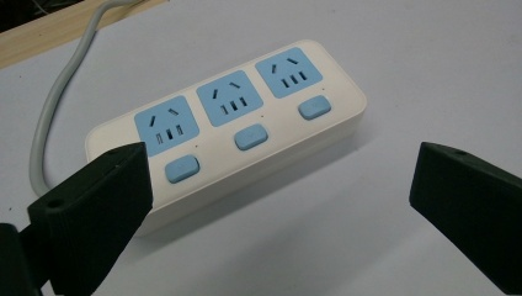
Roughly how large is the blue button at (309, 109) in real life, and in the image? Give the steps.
Physical size: about 1.8 cm
Edges: (300, 114), (327, 101)
Apparent size = sqrt((327 - 300)^2 + (114 - 101)^2) = 30 px
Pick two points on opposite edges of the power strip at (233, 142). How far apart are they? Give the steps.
Physical size: about 7.2 cm
Edges: (204, 82), (252, 182)
Apparent size = sqrt((252 - 204)^2 + (182 - 82)^2) = 111 px
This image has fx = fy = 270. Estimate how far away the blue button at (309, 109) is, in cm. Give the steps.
Depth = focal length * physical size / apparent size = 270 * 1.8 / 30 = 16.2 cm
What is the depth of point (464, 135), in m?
0.172
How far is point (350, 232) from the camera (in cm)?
15.1
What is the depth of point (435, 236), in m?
0.146
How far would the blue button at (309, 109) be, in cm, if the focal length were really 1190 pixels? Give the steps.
Depth = focal length * physical size / apparent size = 1190 * 1.8 / 30 = 71.4 cm
